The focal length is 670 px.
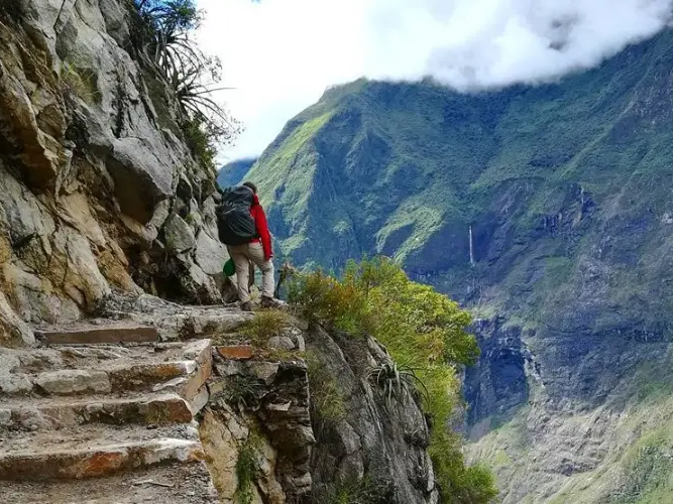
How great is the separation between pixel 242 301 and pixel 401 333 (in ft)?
19.0

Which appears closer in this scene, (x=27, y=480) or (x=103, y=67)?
(x=27, y=480)

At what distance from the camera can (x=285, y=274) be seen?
12232mm

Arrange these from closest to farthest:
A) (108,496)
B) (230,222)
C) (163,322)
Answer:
1. (108,496)
2. (163,322)
3. (230,222)

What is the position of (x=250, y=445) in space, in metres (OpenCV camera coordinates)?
(-0.85, 1.92, 6.71)

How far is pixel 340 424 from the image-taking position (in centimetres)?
900

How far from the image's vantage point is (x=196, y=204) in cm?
1566

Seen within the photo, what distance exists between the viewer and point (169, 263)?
12.9 m

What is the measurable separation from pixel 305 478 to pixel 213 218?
10286mm

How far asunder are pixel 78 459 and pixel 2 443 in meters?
0.75

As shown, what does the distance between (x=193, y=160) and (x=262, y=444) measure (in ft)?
36.4

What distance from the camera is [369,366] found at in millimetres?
11132

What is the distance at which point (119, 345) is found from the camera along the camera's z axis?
23.8 ft

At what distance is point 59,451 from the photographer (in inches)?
180

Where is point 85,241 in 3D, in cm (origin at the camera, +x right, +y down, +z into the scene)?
(-367, -15, 990)

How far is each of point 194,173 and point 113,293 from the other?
7007 millimetres

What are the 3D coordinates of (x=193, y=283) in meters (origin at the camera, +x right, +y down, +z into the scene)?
(-2.82, 0.63, 13.29)

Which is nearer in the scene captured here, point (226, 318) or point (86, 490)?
point (86, 490)

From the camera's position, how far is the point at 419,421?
493 inches

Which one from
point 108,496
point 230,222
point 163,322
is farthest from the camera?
point 230,222

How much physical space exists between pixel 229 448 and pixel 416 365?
7867 millimetres

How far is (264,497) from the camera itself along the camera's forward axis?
681 centimetres
